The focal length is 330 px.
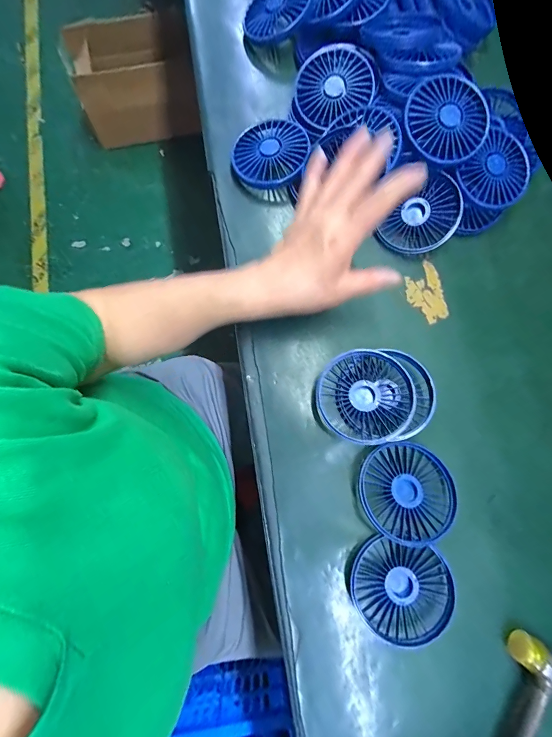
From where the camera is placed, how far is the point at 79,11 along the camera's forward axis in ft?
4.466

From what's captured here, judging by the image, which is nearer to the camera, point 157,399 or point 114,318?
point 114,318

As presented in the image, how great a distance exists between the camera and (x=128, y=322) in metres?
0.313

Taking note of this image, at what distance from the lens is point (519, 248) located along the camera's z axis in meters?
0.371

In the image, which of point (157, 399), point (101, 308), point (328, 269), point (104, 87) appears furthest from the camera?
point (104, 87)

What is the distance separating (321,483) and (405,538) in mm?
85

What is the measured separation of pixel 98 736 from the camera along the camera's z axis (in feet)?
0.603

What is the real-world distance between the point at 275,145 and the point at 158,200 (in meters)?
0.944

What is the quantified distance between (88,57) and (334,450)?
1.429 metres

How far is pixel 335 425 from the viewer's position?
30.9cm

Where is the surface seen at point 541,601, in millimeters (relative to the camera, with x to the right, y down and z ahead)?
(250, 219, 310)

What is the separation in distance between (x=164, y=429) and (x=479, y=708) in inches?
14.58

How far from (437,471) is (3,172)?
152.2 cm

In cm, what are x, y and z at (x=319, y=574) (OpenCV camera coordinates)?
(4.0, 18.7, 29.9)

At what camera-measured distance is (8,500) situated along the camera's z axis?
0.512 ft

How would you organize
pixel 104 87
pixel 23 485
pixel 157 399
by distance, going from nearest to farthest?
1. pixel 23 485
2. pixel 157 399
3. pixel 104 87

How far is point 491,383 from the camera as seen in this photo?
361 millimetres

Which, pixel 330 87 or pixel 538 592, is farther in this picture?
pixel 330 87

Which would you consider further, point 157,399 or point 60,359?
point 157,399

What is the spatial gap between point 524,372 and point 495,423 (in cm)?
6.6

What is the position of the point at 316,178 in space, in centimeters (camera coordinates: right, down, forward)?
(3.6, -16.7, 29.0)

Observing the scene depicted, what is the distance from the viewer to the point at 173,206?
3.695ft

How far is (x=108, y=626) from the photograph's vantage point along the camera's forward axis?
0.189 metres
